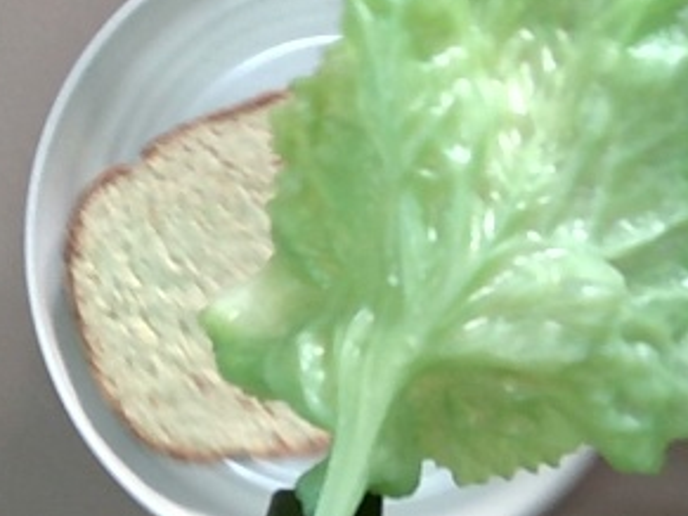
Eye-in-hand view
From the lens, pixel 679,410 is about 16.1 cm away.
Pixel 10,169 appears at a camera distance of 33.6 cm.
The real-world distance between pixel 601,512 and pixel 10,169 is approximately 23.5 cm.
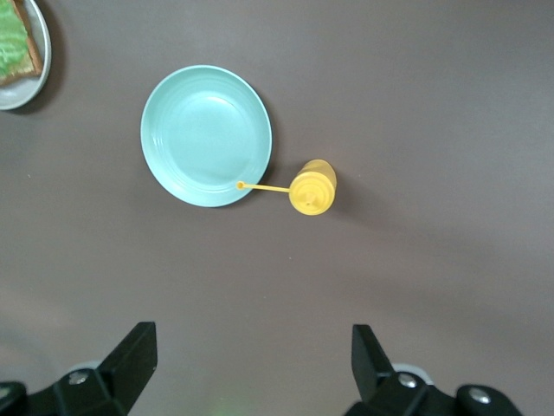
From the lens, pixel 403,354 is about 53.2 cm away.
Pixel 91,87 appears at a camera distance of 51.9 cm.
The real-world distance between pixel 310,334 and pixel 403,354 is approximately 15.1 cm.
